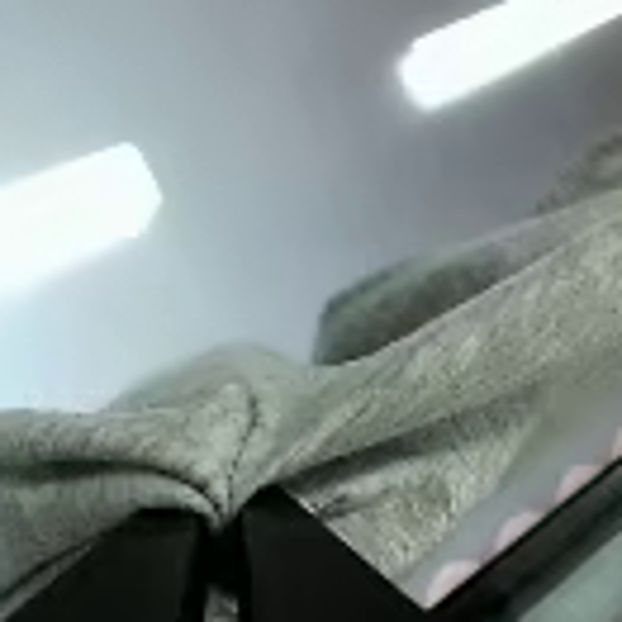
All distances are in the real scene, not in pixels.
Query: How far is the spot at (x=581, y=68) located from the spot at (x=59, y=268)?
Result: 41 cm
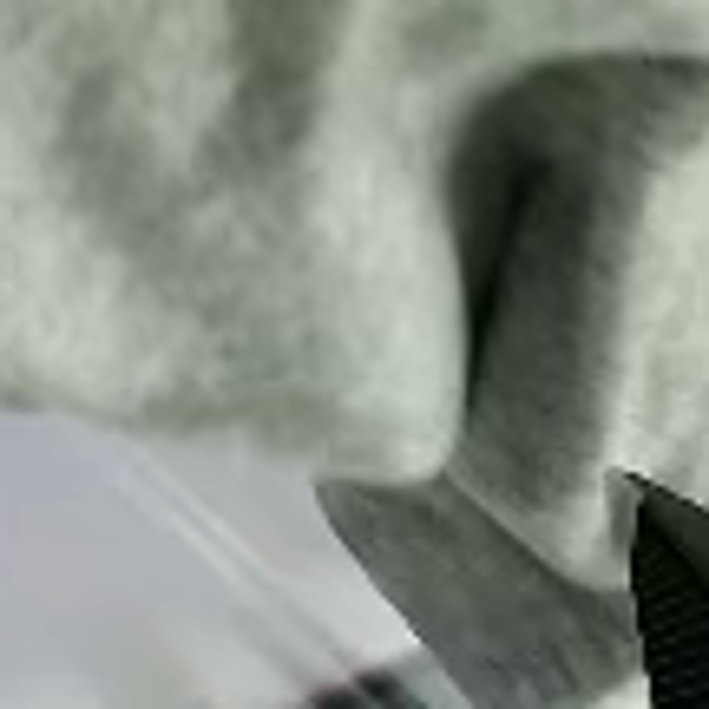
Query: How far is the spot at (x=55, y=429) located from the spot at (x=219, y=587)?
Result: 7 cm
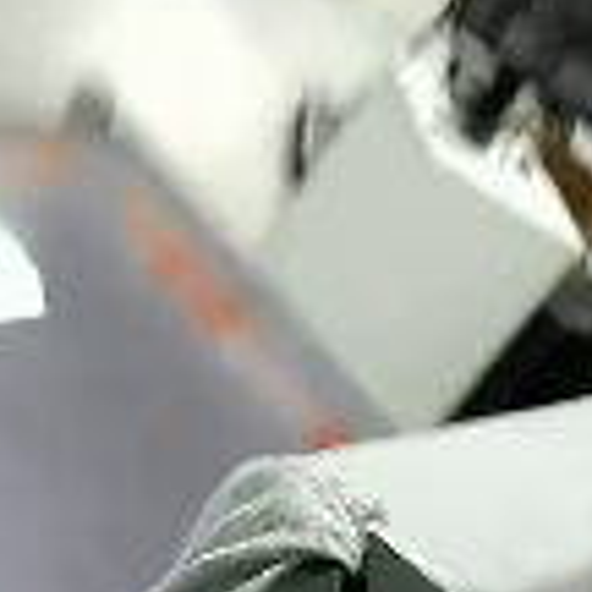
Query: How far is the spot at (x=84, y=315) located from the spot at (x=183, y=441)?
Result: 16 cm
